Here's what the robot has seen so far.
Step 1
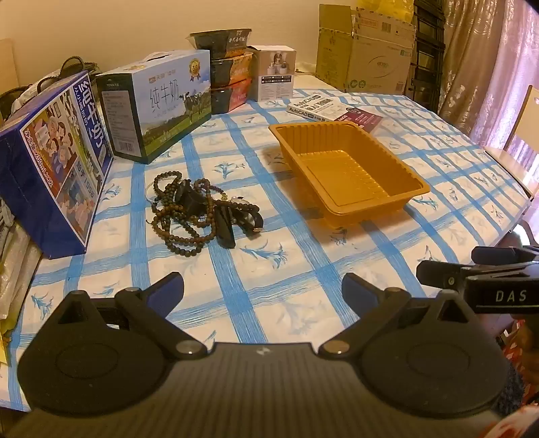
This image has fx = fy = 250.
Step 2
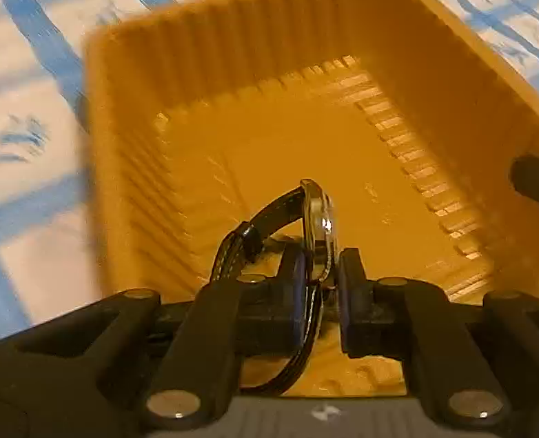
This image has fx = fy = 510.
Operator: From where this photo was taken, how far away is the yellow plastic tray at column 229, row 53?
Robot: 311 millimeters
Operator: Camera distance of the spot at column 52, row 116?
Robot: 307 millimeters
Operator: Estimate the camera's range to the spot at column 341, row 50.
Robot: 332 millimeters
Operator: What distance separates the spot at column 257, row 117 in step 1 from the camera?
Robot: 657 millimeters
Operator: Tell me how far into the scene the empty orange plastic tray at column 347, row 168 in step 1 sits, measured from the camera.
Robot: 492 millimeters
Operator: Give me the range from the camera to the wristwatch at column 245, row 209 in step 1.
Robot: 353 millimeters
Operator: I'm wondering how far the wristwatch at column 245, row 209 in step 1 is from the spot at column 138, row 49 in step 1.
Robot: 1125 millimeters
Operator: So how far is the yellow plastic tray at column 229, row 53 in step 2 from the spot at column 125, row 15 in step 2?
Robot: 142 millimeters
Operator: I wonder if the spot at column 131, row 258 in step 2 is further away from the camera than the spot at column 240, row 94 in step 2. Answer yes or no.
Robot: no
